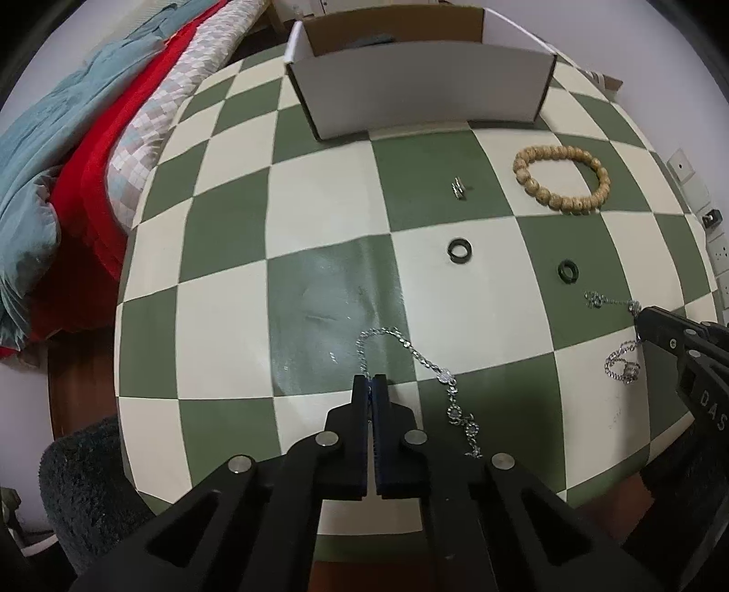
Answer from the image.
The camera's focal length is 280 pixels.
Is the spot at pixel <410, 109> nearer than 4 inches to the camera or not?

no

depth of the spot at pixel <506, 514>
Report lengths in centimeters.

4.6 centimeters

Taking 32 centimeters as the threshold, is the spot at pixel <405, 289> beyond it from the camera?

no

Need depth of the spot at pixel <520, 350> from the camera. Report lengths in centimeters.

12.3 centimeters

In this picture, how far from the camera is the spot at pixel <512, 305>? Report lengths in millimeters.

129 millimeters

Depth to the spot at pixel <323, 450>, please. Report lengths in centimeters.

7.2 centimeters

